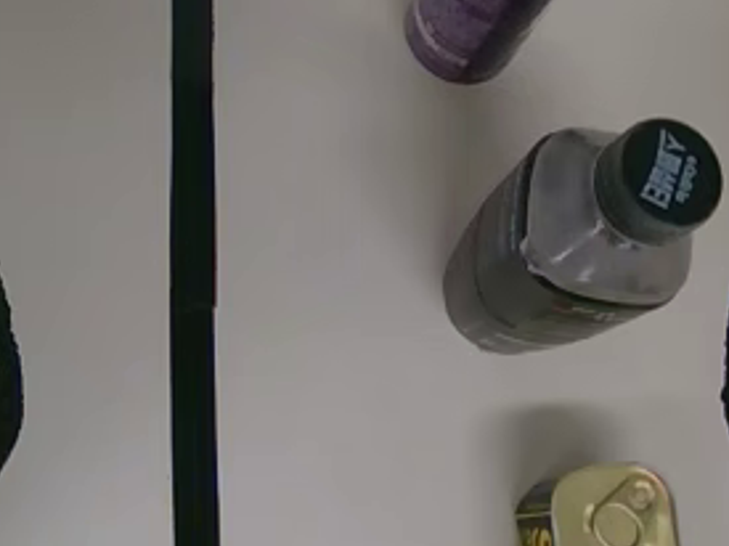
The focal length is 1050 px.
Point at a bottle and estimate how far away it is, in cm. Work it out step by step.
Location: (579, 247)
Opposite edges: (545, 139), (617, 324)
Size in pixels = √((617 − 545)² + (324 − 139)²) = 199 px
Actual size ≈ 7.4 cm
Depth = focal length × actual size ÷ size in pixels = 1050 × 7.4 ÷ 199 = 39.0 cm
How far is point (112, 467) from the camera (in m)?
0.420
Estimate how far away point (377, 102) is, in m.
0.502
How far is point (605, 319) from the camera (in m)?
0.395
